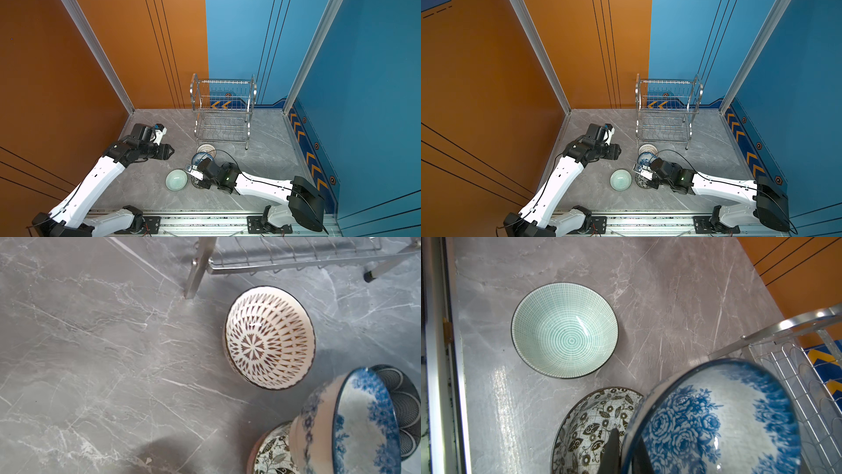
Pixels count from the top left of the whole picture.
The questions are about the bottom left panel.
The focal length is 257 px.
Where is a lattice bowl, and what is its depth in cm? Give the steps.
Position in the image: (269, 336)
Opposite edges: (224, 337), (315, 337)
Apparent size = 315 - 224 = 91 px
Real size: about 10.9 cm
Distance from the camera = focal length * real size / apparent size = 257 * 10.9 / 91 = 30.8 cm
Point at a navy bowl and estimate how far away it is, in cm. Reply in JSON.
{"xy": [405, 409], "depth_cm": 33.8}
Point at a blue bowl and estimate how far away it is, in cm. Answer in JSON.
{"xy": [360, 431], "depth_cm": 23.9}
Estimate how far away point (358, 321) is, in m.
0.397
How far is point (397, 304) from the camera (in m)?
0.422
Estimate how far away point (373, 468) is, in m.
0.232
